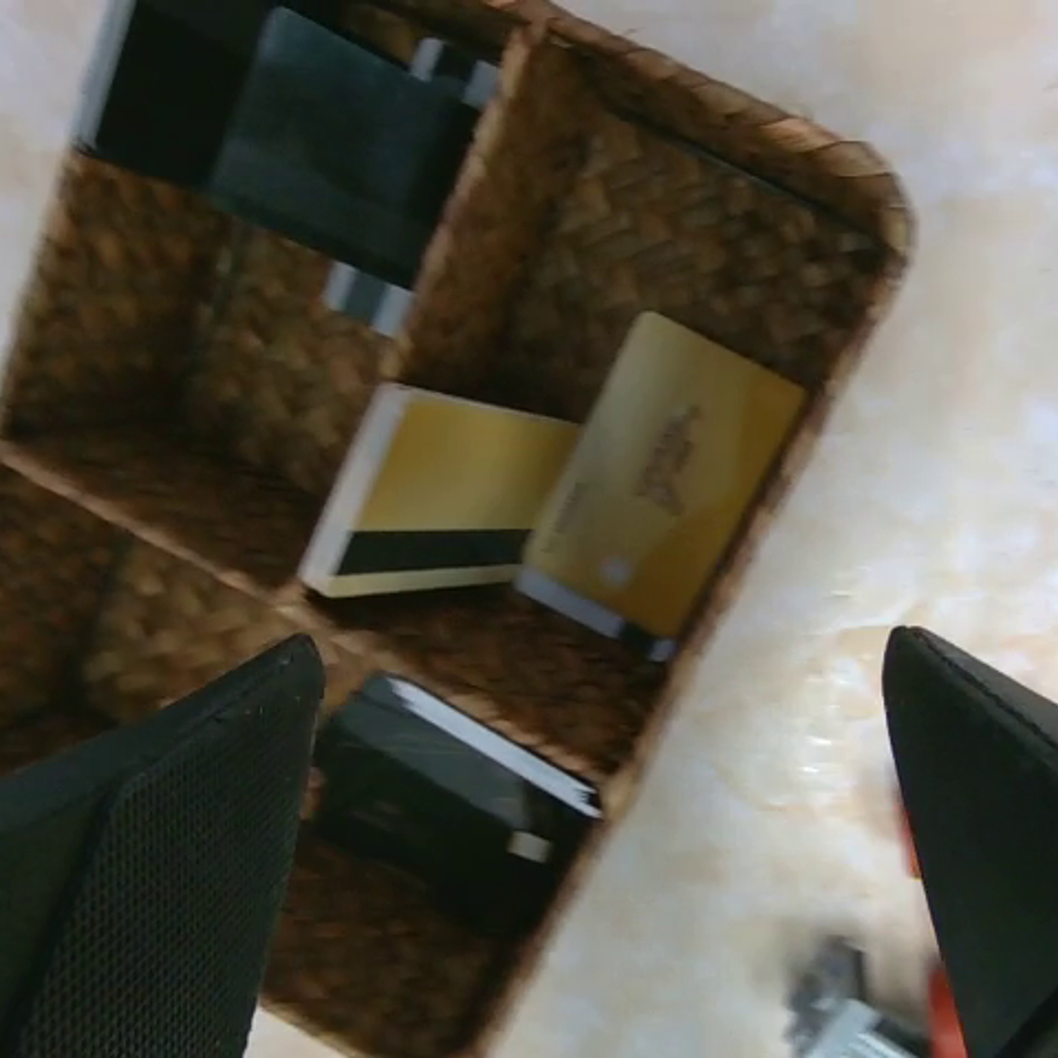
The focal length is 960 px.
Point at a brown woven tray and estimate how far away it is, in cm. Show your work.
Pixel: (653, 197)
Endpoints: (14, 340), (746, 553)
Size in pixels = sqrt((746 - 14)**2 + (553 - 340)**2) = 762 px
Actual size ~ 20.7 cm
Distance from the camera = focal length * actual size / size in pixels = 960 * 20.7 / 762 = 26.1 cm
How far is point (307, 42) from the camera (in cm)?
23.9
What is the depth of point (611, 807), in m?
0.23
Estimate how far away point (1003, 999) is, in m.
0.10
